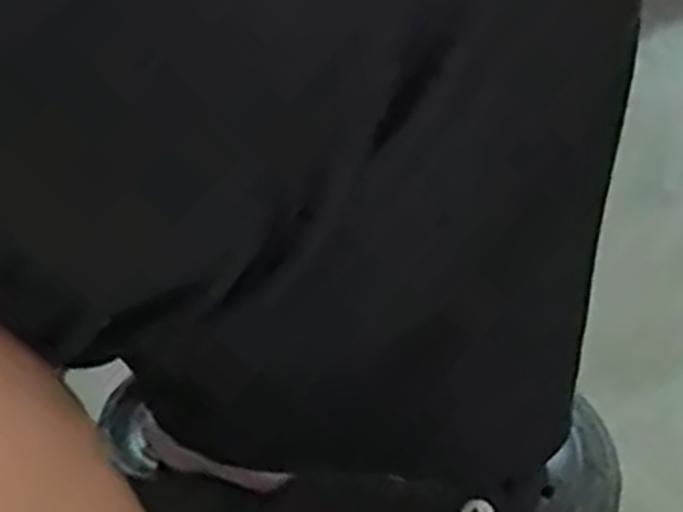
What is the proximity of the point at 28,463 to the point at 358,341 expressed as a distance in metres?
0.159

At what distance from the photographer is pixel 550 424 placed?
0.416m

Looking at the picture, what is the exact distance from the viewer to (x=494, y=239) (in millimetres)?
330

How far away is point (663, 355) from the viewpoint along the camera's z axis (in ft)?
1.766

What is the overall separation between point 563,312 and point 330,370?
0.109 metres

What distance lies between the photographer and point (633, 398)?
1.739 feet

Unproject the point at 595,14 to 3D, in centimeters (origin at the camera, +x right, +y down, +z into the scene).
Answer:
(5.8, -5.6, 22.3)

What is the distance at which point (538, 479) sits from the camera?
45.7cm

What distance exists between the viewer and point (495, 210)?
12.53 inches

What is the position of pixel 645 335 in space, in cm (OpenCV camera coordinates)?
(17.3, 4.5, 54.2)

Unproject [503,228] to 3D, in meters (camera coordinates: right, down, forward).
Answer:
(0.054, -0.009, 0.323)

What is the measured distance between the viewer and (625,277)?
554 mm

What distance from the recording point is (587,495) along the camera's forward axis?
47.4cm

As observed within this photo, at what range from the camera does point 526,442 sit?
0.427m
